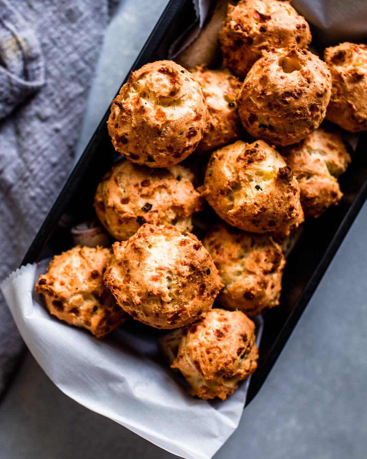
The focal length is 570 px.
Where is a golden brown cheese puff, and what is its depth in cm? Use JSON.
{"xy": [162, 277], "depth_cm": 25.5}
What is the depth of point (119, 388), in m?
0.30
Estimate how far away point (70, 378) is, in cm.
29.3
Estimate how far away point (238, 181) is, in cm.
27.3
